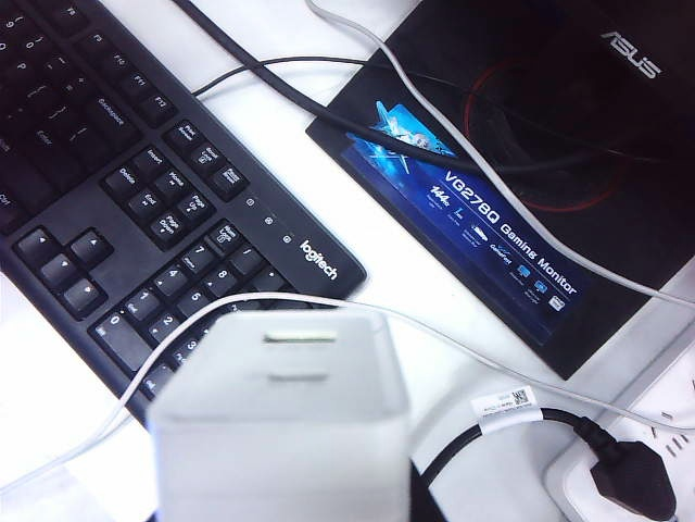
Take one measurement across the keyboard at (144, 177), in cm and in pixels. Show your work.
Physical size ~ 14.7 cm
Edge pixels: (25, 295), (209, 113)
Apparent size = sqrt((209 - 25)**2 + (295 - 113)**2) = 259 px
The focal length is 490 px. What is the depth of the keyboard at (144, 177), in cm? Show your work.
Distance = focal length * physical size / apparent size = 490 * 14.7 / 259 = 27.8 cm
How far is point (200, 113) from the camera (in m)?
0.310
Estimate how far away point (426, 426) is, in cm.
29.8
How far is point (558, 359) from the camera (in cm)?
31.5
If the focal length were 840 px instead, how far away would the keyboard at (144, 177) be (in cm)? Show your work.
Distance = focal length * physical size / apparent size = 840 * 14.7 / 259 = 47.7 cm
